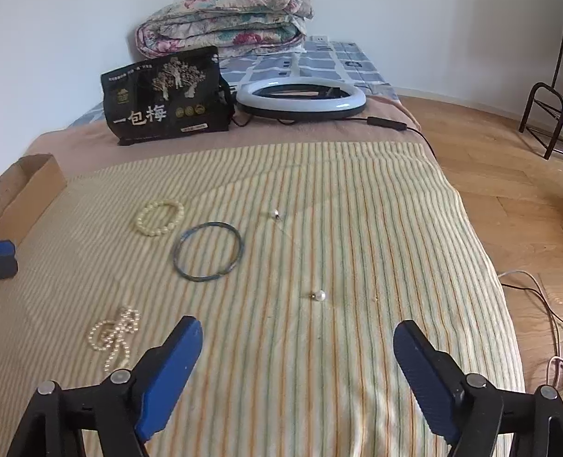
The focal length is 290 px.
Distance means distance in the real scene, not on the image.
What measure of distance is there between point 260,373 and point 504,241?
2.764 ft

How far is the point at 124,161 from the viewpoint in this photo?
0.422m

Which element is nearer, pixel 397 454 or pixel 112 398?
pixel 112 398

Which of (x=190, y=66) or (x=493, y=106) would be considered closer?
(x=190, y=66)

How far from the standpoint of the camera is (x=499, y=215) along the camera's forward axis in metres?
0.746

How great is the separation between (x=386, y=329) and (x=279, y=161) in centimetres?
25.0

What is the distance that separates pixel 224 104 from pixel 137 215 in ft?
0.773

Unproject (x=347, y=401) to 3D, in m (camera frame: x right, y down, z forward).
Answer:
(0.043, 0.116, 0.163)

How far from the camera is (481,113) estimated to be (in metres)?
1.380

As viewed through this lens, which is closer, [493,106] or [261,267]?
[261,267]

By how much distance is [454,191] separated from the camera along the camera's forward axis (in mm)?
310

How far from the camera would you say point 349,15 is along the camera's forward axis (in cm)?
120.7

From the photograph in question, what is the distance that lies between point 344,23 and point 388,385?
1.661m

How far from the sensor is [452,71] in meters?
1.307

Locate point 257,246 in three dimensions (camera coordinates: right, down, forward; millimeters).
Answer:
(-22, 17, 267)

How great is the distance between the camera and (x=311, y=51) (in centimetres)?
105.8

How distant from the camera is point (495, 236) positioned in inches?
27.05

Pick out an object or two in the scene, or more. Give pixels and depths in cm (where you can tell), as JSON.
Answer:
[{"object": "dark thin bangle", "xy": [206, 250]}, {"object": "cream beaded bracelet", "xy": [160, 218]}, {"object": "loose pearl earring", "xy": [320, 295], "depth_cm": 22.6}, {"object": "striped bed cover", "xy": [339, 383], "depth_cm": 17.3}]
